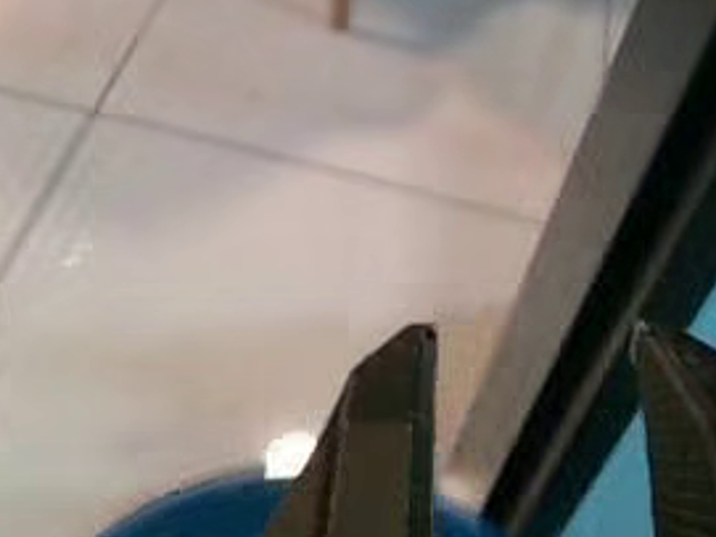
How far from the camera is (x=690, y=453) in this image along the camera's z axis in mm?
89

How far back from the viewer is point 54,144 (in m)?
1.10

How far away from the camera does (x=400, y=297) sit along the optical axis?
3.394 feet

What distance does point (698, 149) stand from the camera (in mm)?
390

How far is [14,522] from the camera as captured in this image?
2.810 ft

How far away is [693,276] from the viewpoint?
0.40m

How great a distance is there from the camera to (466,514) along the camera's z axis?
0.57m

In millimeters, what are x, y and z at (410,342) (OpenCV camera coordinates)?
(5, 7, 106)

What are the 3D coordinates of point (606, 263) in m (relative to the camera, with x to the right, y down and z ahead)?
(0.108, -0.002, 0.460)

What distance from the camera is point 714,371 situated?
96 millimetres

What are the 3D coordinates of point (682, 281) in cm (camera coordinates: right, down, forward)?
(12.5, 0.5, 40.7)

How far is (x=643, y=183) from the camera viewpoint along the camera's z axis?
421 mm
